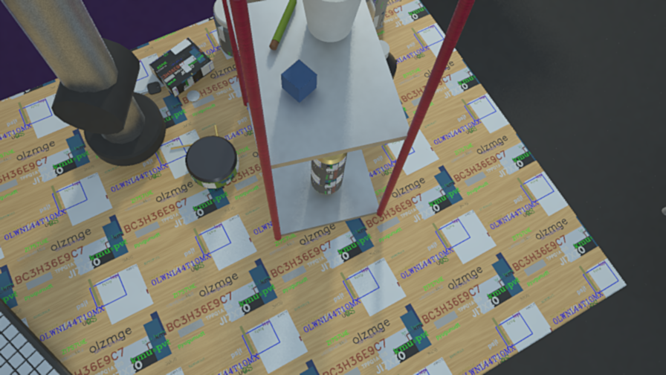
- Please report the distance between the lens and the spot at column 162, row 126. [cm] Roughly is fine.
- 91 cm
- Please report the distance between the lens and the cube at pixel column 299, row 80. [cm] Roughly is fine.
- 62 cm
- Please report the distance between the lens and the key at pixel column 152, row 88. [cm] Roughly is fine.
- 96 cm
- Please report the distance between the lens and the box at pixel column 181, row 67. [cm] Roughly is fine.
- 95 cm
- Please report the distance between the lens and the spot at column 473, row 26. [cm] Roughly is fine.
- 214 cm
- Please report the distance between the lens and the can at pixel column 212, row 161. [cm] Roughly is fine.
- 88 cm
- Estimate how far from the lens the spot at column 380, row 216 is. [cm] Roughly is fine.
- 90 cm
